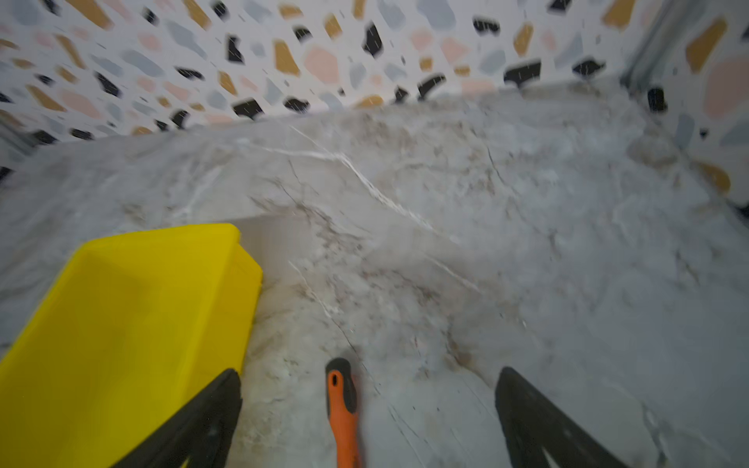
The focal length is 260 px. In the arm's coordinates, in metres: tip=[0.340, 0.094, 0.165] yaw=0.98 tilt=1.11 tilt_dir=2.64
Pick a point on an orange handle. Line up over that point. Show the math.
Orange handle: pixel (342, 410)
Where the gripper would land: (401, 416)
Error right in the picture ≈ -0.044 m
Error up in the picture ≈ 0.003 m
Picture right, in the arm's axes = (cos(yaw), sin(yaw)) = (cos(0.98), sin(0.98)) = (0.557, 0.830)
Picture up, in the arm's axes = (-sin(yaw), cos(yaw)) = (-0.830, 0.557)
Move = error right × picture right + error up × picture up = -0.044 × (0.557, 0.830) + 0.003 × (-0.830, 0.557) = (-0.027, -0.035) m
Target = tip + move = (0.340, 0.094) + (-0.027, -0.035) = (0.313, 0.059) m
Length of the move = √((-0.027)² + (-0.035)²) = 0.044 m
Lined up before the move (within 0.02 m)? 0.044 ≥ 0.02, so no
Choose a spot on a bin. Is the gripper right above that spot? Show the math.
Bin: pixel (121, 324)
Where the gripper would land: (401, 416)
Error right in the picture ≈ -0.303 m
Error up in the picture ≈ 0.078 m
Picture right, in the arm's axes = (cos(yaw), sin(yaw)) = (cos(0.98), sin(0.98)) = (0.557, 0.830)
Picture up, in the arm's axes = (-sin(yaw), cos(yaw)) = (-0.830, 0.557)
Move = error right × picture right + error up × picture up = -0.303 × (0.557, 0.830) + 0.078 × (-0.830, 0.557) = (-0.234, -0.208) m
Target = tip + move = (0.340, 0.094) + (-0.234, -0.208) = (0.106, -0.114) m
Length of the move = √((-0.234)² + (-0.208)²) = 0.313 m
Lined up (within 0.02 m)? 0.313 ≥ 0.02, so no
